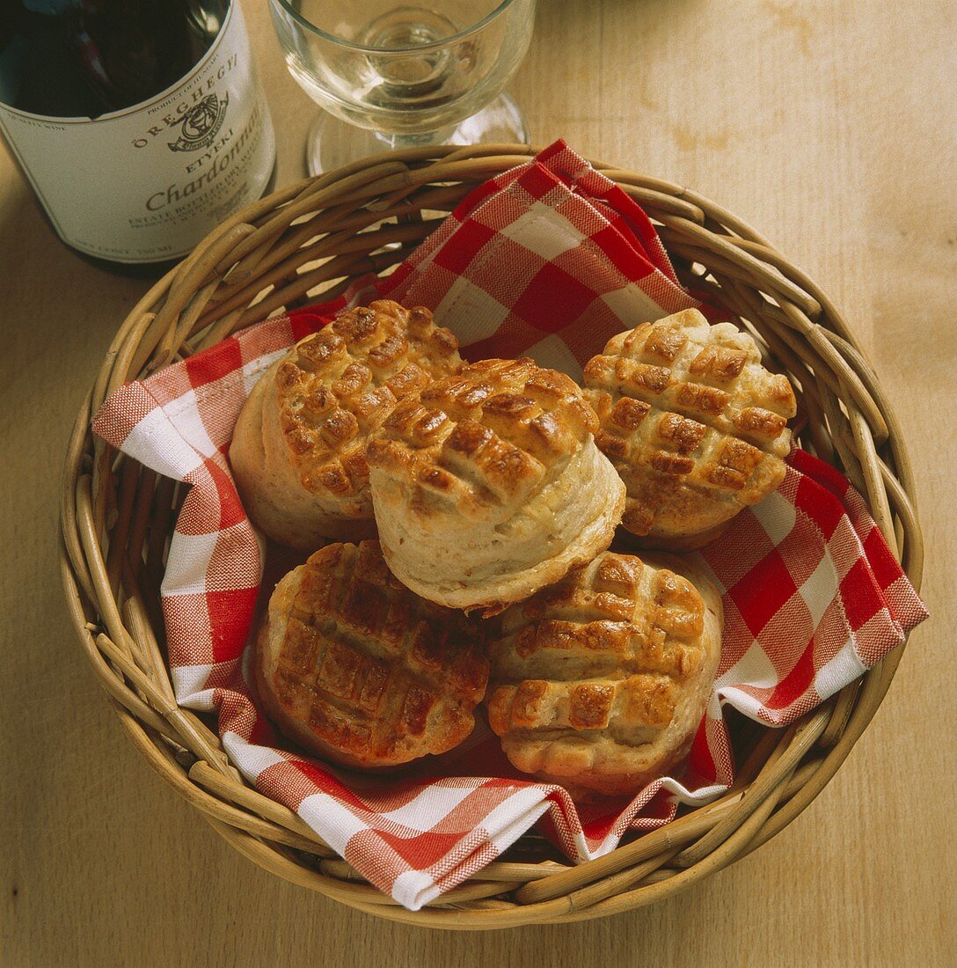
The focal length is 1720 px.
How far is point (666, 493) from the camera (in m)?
0.473
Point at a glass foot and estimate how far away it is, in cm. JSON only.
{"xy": [368, 143], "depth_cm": 60.1}
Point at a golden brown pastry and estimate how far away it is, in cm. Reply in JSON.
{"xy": [492, 485], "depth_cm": 42.2}
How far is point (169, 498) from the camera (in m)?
0.504
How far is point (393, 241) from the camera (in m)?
0.529
